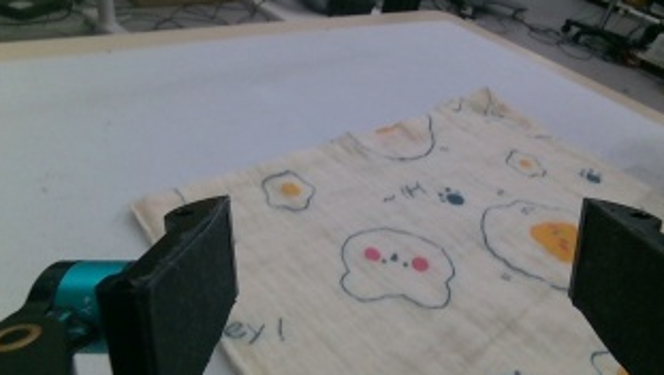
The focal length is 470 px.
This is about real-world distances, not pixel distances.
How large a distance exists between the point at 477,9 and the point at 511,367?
3576mm

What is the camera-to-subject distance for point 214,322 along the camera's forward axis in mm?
88

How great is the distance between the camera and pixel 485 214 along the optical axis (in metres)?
0.26

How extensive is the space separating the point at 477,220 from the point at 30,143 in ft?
0.77

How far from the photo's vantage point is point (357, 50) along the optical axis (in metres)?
0.43

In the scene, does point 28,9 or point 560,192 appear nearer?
point 560,192

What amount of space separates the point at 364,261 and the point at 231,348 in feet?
0.24

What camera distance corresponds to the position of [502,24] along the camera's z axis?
3.20 m

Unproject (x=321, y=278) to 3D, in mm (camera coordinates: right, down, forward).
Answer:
(-4, 39, 199)

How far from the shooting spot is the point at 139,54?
339 mm

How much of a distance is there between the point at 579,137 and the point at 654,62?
3284 millimetres

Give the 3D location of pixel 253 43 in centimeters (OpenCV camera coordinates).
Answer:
(-6.5, -11.9, 39.2)

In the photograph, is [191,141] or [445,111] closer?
[191,141]

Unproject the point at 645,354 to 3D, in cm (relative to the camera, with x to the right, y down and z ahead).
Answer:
(5.3, 2.8, 7.3)

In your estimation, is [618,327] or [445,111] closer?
[618,327]

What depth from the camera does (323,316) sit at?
18.3 cm

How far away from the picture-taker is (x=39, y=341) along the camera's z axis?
0.205 feet

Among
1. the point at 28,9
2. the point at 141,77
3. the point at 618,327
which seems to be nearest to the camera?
the point at 618,327

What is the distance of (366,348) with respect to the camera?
0.17 meters

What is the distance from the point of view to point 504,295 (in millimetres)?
209

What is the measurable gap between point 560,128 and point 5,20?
2071 mm

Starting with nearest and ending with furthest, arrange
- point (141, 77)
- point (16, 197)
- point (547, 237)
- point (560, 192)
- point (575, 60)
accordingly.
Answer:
point (16, 197) < point (547, 237) < point (560, 192) < point (141, 77) < point (575, 60)

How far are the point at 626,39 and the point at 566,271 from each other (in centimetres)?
368.4
